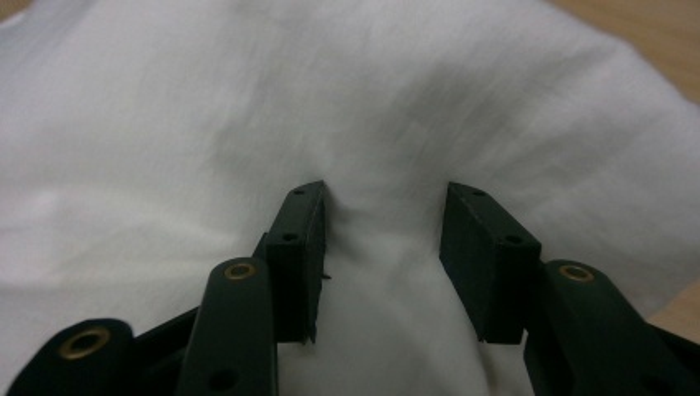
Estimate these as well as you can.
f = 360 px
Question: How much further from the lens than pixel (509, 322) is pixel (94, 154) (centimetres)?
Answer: Roughly 8.0 centimetres.

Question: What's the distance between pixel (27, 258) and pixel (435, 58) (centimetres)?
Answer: I get 18.4 centimetres.

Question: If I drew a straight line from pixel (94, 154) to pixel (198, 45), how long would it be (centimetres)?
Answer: 6.7 centimetres

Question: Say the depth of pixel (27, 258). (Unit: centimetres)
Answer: Around 14.7 centimetres.

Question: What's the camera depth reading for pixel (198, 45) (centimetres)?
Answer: Roughly 15.9 centimetres.

